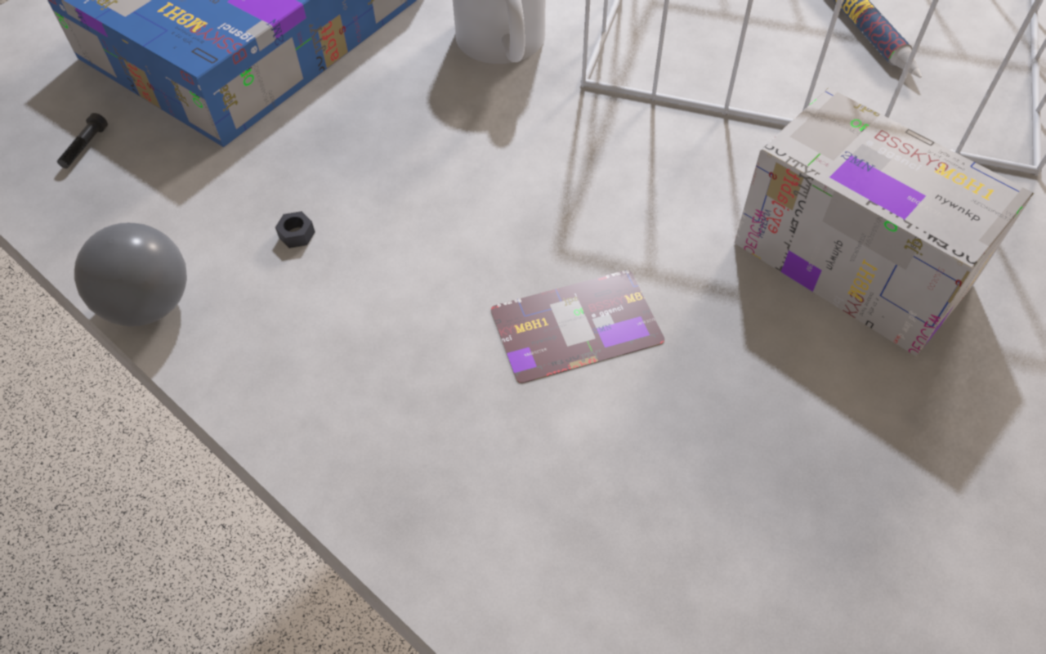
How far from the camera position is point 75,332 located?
1631 mm

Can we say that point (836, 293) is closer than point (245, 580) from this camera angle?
Yes

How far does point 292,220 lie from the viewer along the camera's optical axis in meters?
0.538

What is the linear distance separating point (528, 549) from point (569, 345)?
0.119 m

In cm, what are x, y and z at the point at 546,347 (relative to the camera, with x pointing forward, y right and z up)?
(49.1, 1.3, -1.1)

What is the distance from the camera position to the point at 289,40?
58.4 cm

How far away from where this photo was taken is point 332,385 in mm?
480

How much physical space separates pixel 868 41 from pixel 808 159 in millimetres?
231

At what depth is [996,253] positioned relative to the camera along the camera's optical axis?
0.526 m

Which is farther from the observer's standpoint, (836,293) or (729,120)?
(729,120)

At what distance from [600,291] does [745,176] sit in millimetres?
132

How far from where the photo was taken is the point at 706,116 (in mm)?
596

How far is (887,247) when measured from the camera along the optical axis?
1.477ft

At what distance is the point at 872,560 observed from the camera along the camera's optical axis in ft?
1.381

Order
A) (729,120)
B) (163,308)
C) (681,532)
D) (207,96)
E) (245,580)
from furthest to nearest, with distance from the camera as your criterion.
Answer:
(245,580), (729,120), (207,96), (163,308), (681,532)

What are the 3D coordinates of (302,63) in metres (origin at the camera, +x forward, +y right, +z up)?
(0.605, -0.149, 0.179)

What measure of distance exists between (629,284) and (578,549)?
0.162 meters

